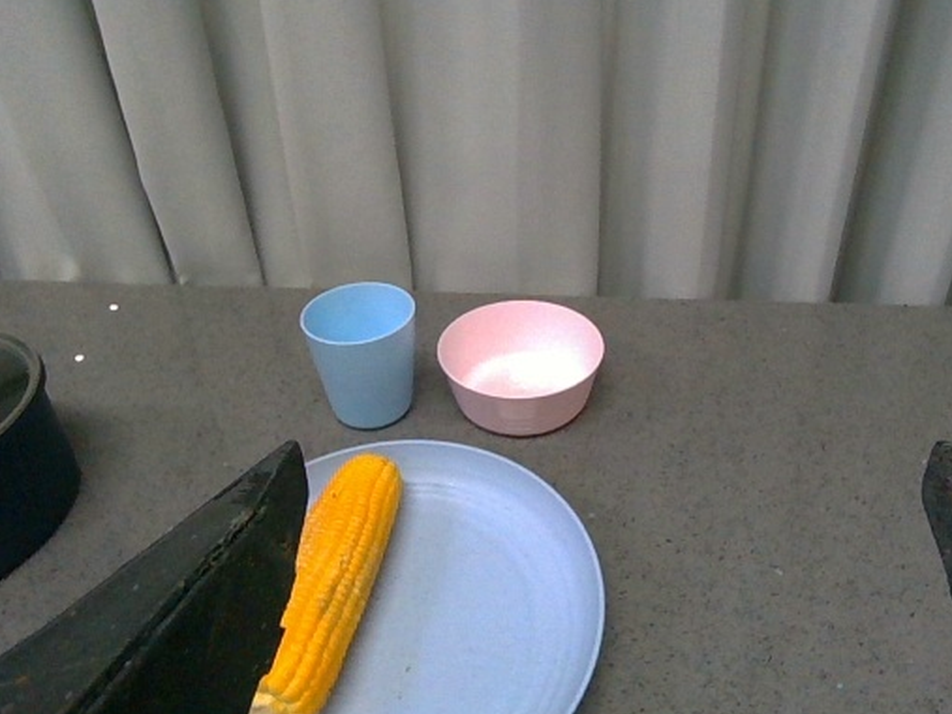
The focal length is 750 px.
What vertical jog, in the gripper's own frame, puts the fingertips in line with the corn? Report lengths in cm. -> 23.6 cm down
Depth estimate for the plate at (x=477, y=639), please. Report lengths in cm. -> 38.2 cm
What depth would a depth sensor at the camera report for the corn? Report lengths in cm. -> 39.8 cm
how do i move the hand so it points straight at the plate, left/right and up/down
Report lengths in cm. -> 4.0 cm to the left, 27.6 cm down
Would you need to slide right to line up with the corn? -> no
